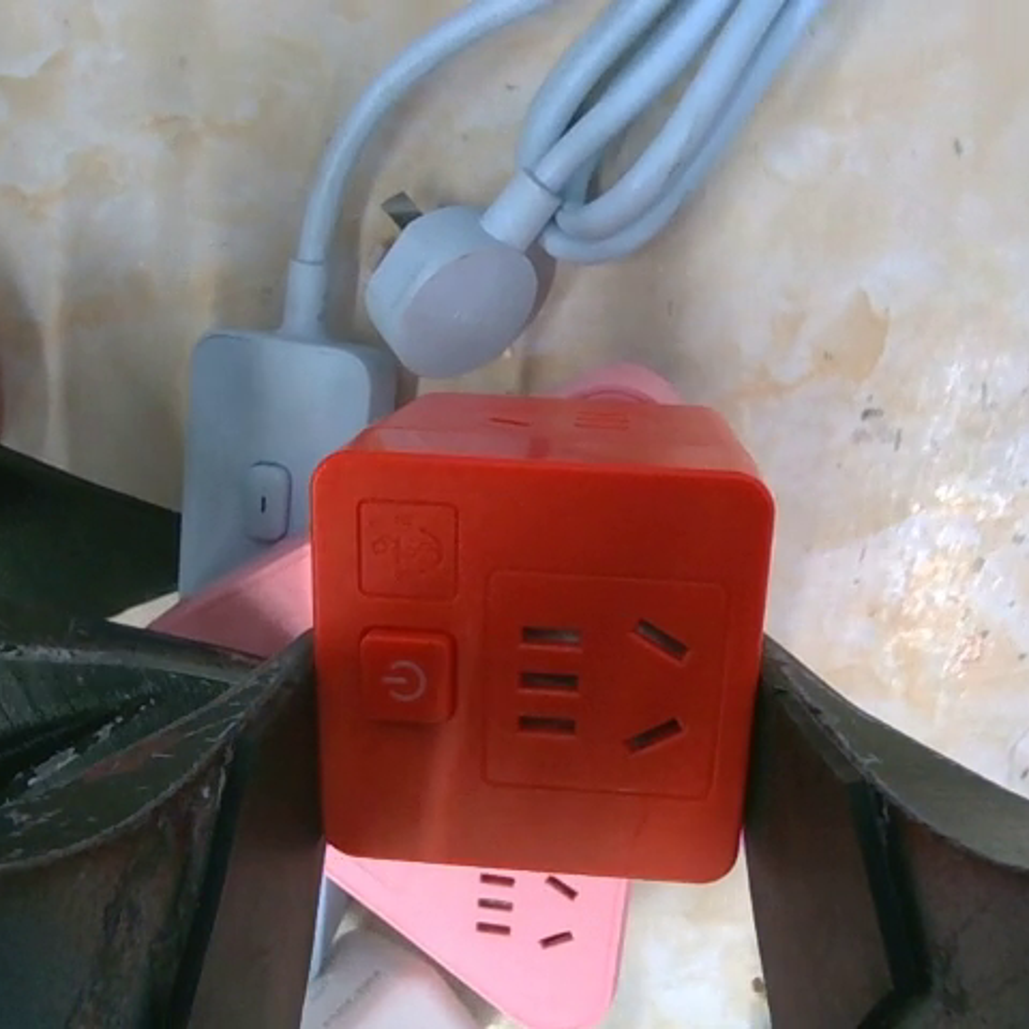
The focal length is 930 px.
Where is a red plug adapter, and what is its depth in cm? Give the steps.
Position in the image: (543, 526)
Opposite edges: (316, 619), (760, 648)
Apparent size = √((760 - 316)² + (648 - 619)²) = 445 px
Physical size ≈ 5.7 cm
Distance from the camera = focal length · physical size / apparent size = 930 · 5.7 / 445 = 11.9 cm
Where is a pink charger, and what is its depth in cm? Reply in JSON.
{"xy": [517, 931], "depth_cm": 20.6}
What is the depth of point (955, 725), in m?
0.233
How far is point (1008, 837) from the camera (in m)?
0.071
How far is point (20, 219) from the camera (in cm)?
24.1
